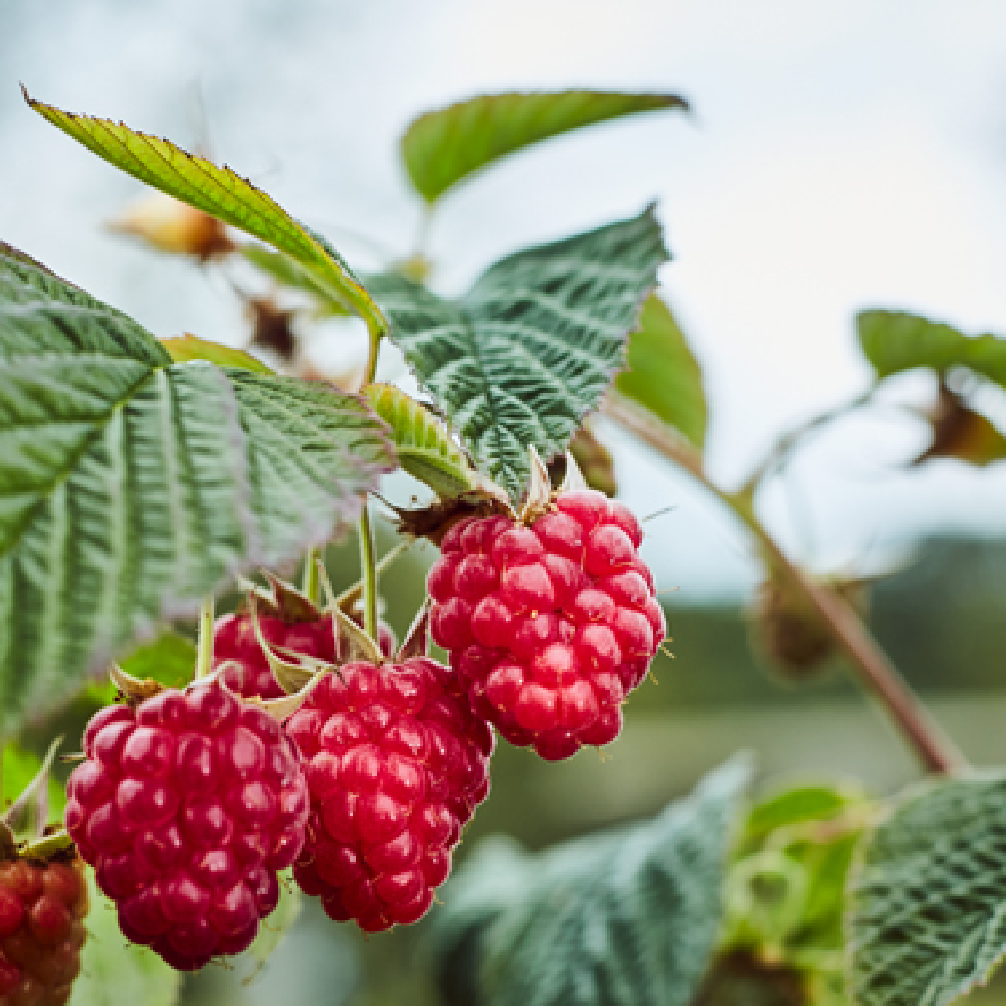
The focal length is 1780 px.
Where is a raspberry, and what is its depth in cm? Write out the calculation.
Position in the image: (188, 820)
Edges: (177, 691), (202, 964)
Span in the image = √((202 − 177)² + (964 − 691)²) = 274 px
Actual span ≈ 2.3 cm
Depth = focal length × actual span / span in the image = 1780 × 2.3 / 274 = 14.9 cm
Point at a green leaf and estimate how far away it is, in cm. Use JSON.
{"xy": [49, 504], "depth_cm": 13.2}
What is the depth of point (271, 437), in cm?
14.3
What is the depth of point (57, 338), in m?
0.142
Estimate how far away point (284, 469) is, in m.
0.140
